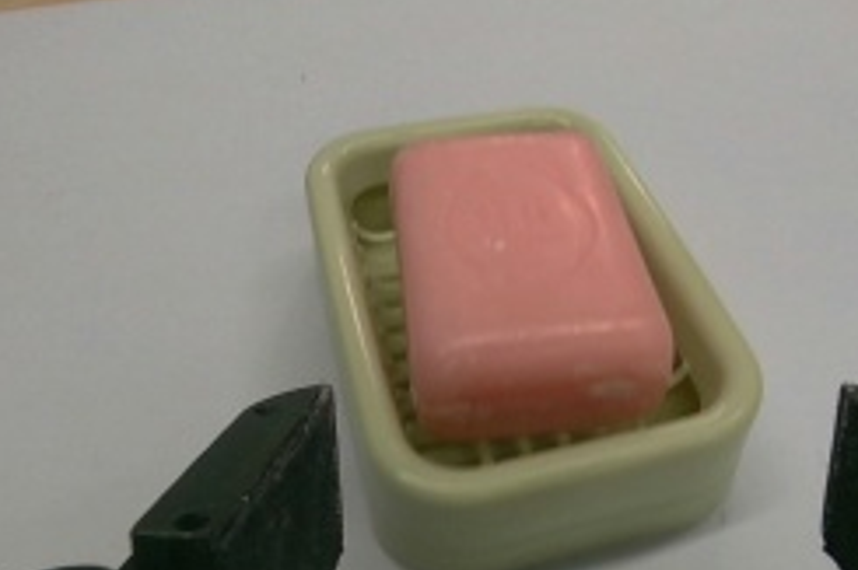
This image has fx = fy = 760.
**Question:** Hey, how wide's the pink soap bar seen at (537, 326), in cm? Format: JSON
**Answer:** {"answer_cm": 5.1}

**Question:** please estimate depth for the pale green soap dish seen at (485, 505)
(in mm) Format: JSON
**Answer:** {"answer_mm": 145}

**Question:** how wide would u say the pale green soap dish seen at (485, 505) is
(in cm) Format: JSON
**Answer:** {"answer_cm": 8.5}

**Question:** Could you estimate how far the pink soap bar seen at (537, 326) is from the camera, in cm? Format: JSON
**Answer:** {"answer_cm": 15.2}

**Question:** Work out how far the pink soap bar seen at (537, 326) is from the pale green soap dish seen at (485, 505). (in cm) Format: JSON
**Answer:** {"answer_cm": 3.7}

